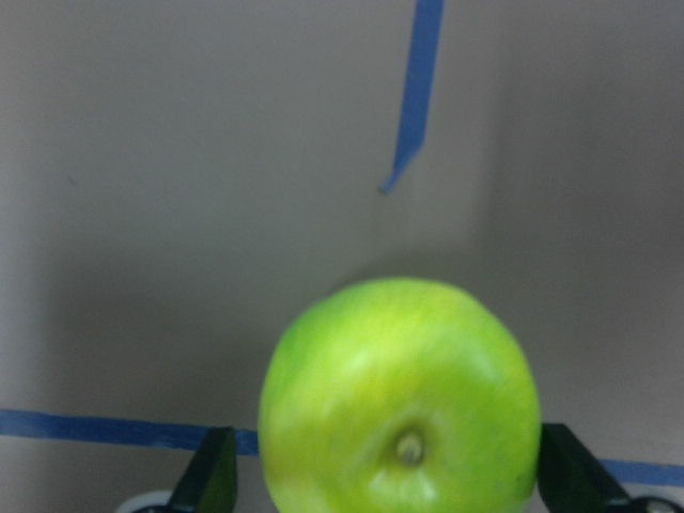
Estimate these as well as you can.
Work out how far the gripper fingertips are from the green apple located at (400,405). About 0.034 m.
